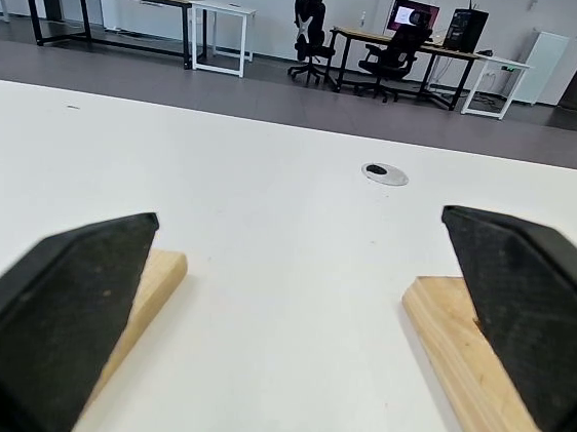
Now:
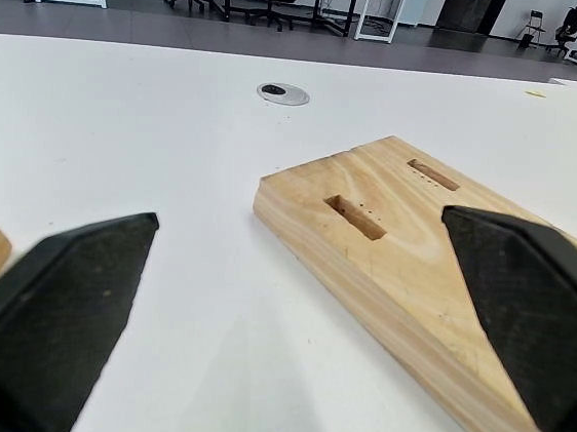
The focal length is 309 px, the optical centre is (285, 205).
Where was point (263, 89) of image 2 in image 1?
[367, 168]
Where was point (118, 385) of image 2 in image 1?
[243, 387]
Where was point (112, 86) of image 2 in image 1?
[250, 157]
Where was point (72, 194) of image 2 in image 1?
[220, 238]
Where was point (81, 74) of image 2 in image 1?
[231, 146]
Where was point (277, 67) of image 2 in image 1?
[383, 148]
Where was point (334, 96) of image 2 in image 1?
[434, 181]
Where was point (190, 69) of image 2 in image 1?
[308, 146]
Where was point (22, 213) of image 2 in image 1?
[189, 247]
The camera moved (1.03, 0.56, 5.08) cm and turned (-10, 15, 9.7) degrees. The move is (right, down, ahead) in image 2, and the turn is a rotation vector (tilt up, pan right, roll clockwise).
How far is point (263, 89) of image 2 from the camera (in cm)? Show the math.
In image 1: (367, 168)
Lens distortion: small
With the camera's turn undone = (367, 168) rotated by (10, -15, -9.7) degrees = (274, 107)
Shift in y = 107 − 89 = 18 px
Pixels from centre = 107 − 205 = -98 px
Depth = (focal length × move down − pixels from centre × move ahead) / shift = (309 × 0.56 − (-98) × 5.08) / 18 = (173.04 − (-497.84)) / 18 = 670.88 / 18 = 37.3 cm
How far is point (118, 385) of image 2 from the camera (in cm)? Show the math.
In image 1: (243, 387)
Lens distortion: small
With the camera's turn undone = (243, 387) rotated by (10, -15, -9.7) degrees = (190, 339)
Shift in x = 190 − 118 = 72 px
Pixels from centre = 190 − 285 = -95 px
Depth = (focal length × move right − pixels from centre × move ahead) / shift = (309 × 1.03 − (-95) × 5.08) / 72 = (318.27 − (-482.6)) / 72 = 800.87 / 72 = 11.1 cm
